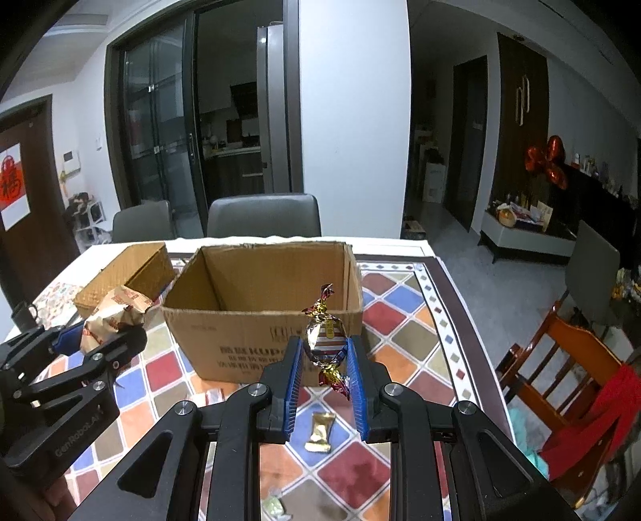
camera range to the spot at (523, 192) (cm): 178
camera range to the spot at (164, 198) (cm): 153
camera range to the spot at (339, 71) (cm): 96
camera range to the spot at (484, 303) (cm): 149
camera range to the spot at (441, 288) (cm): 50
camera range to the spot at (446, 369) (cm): 33
